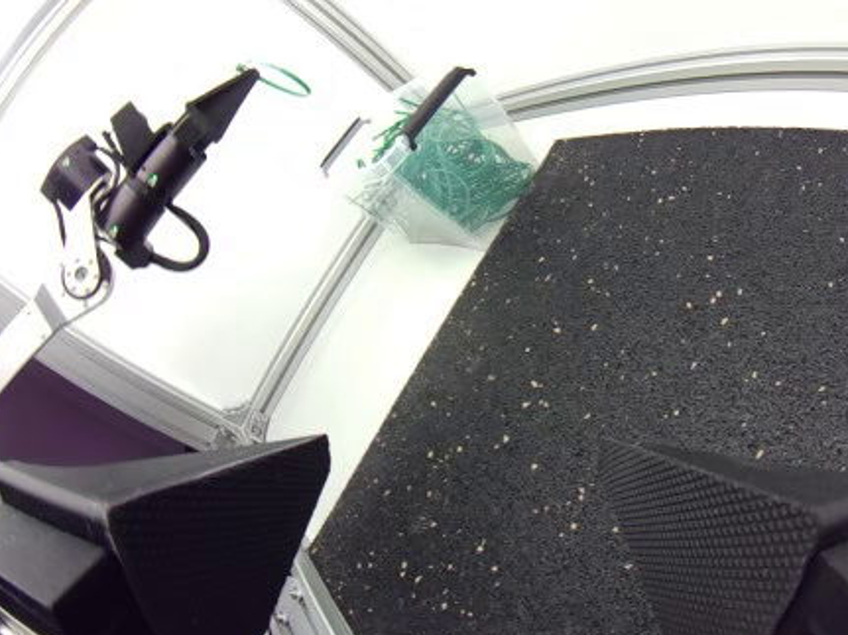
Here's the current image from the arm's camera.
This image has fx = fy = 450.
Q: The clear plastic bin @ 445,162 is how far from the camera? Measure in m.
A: ~0.461 metres
